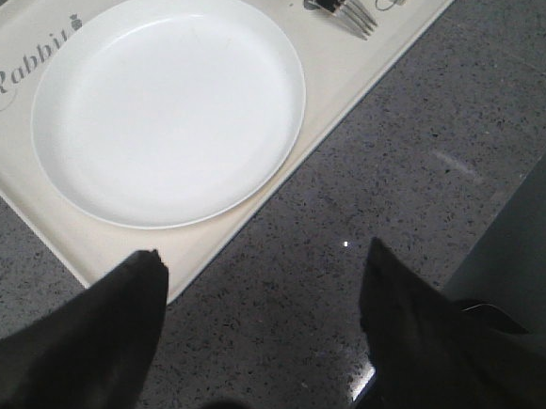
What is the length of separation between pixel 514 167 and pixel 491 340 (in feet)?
0.81

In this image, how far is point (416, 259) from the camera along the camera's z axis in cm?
27.7

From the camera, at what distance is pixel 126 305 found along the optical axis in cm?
9.3

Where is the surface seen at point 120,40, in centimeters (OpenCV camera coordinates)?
(-11.5, -12.3, 33.9)

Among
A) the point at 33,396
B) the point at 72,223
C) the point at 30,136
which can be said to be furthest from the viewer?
the point at 30,136

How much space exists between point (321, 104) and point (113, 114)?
0.15m

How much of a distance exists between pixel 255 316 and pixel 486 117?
0.646ft

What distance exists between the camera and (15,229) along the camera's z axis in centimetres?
30.1

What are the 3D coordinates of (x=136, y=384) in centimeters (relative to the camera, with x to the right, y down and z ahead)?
(-2.9, 3.7, 9.9)

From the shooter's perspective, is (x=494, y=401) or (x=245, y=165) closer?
(x=494, y=401)

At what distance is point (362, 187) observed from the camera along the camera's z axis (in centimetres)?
29.5

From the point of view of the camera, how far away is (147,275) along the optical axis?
103 mm

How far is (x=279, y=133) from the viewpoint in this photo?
30.3cm

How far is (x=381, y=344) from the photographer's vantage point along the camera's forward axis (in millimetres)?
106

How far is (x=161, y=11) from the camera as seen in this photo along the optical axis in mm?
340

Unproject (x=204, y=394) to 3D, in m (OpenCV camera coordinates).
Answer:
(-0.037, 0.104, 0.259)

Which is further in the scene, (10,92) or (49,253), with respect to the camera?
(10,92)

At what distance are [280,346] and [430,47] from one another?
22.9 cm

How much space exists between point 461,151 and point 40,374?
28.4cm

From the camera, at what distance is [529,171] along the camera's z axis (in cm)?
29.2

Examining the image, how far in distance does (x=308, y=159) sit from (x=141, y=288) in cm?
21.6

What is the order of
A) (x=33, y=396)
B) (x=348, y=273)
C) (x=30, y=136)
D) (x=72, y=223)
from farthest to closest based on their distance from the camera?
1. (x=30, y=136)
2. (x=72, y=223)
3. (x=348, y=273)
4. (x=33, y=396)

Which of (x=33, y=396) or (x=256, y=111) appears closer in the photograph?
(x=33, y=396)
